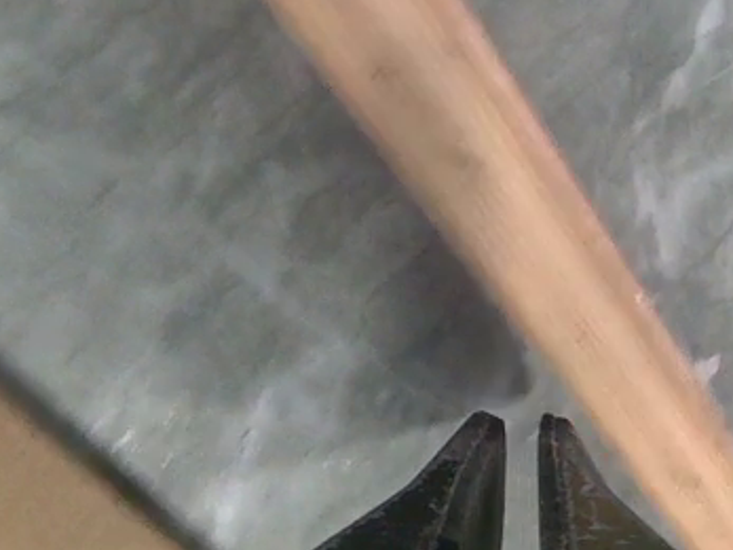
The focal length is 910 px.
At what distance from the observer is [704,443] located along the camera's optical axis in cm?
16.2

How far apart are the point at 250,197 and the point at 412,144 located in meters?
0.024

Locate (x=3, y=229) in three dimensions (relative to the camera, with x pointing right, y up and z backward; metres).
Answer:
(-0.045, 0.006, -0.128)

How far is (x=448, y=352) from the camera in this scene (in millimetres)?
150

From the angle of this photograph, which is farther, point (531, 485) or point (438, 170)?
point (531, 485)

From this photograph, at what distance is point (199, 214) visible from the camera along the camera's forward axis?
13.2cm

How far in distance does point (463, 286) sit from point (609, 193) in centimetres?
2.8

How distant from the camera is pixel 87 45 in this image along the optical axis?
0.121 meters

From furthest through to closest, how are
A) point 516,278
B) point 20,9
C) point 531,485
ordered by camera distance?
point 531,485, point 516,278, point 20,9

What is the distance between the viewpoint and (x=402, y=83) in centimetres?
12.5

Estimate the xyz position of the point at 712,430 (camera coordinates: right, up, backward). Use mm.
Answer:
(66, -30, -165)

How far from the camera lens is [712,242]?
15.2cm

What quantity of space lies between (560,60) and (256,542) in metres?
0.093

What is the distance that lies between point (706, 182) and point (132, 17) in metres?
0.090

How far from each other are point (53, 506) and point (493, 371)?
6.9 cm

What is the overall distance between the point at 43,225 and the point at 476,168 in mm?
57

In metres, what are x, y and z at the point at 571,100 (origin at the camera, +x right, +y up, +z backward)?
(0.031, 0.026, -0.136)

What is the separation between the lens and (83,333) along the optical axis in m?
0.136

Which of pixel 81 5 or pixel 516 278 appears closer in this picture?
pixel 81 5

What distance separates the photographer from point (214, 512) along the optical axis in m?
0.153

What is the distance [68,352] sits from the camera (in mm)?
137

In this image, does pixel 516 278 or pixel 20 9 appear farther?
pixel 516 278

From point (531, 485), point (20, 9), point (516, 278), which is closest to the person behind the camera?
point (20, 9)
